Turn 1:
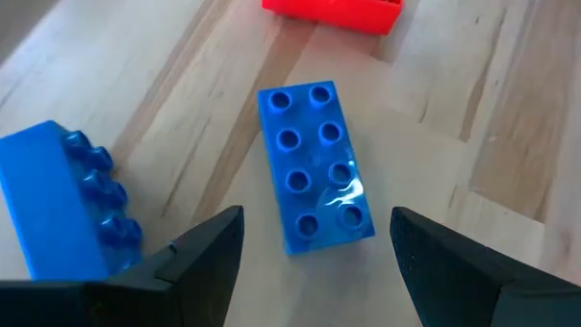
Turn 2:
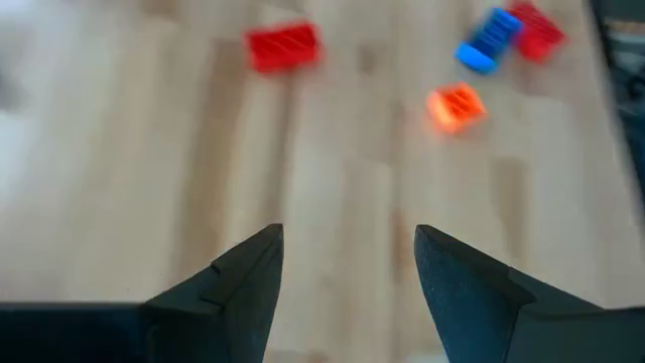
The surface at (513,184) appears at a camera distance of 0.30 meters.
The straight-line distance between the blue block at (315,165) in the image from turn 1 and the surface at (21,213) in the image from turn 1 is 0.09 meters.
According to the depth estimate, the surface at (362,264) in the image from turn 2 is 0.27 meters from the camera.
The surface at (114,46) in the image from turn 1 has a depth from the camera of 0.15 meters.
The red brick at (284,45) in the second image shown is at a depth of 0.30 meters.
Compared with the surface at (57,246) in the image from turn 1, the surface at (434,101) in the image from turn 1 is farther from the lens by 0.06 meters.
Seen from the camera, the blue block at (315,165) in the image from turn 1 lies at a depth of 0.11 meters.
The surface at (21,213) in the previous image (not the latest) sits 0.09 meters from the camera.
